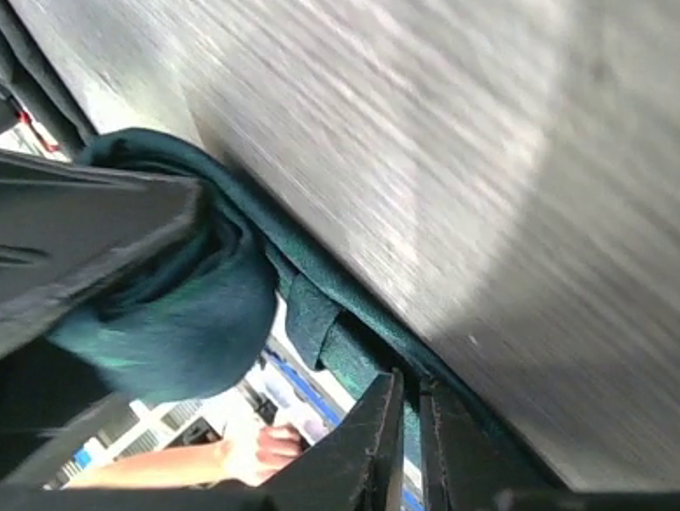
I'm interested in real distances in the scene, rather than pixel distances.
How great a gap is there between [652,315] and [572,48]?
29 millimetres

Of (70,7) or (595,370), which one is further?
(70,7)

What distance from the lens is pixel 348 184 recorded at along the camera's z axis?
113 millimetres

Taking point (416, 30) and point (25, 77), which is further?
point (25, 77)

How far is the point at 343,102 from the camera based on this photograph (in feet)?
0.303

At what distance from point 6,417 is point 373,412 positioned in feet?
0.379

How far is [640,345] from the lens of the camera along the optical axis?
0.071m

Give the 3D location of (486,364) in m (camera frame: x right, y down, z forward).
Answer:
(0.026, 0.019, 0.117)

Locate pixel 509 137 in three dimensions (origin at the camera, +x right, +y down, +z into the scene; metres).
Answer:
(0.017, -0.011, 0.066)

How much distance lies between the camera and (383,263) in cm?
12.5

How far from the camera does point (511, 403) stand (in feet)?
0.397

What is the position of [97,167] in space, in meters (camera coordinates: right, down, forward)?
(-0.058, -0.021, 0.176)

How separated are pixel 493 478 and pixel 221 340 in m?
0.101

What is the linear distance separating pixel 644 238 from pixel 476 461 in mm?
44

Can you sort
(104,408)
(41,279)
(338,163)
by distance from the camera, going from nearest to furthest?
(338,163) < (41,279) < (104,408)

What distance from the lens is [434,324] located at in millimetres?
126

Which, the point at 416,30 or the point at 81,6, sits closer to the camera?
the point at 416,30

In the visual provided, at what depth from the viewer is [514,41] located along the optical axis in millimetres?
57

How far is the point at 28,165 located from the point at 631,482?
0.142 m

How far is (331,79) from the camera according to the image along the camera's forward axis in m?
0.091

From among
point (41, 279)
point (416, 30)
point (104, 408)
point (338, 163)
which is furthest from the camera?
point (104, 408)

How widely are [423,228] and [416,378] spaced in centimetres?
5.7

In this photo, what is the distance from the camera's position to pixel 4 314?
15.0 cm
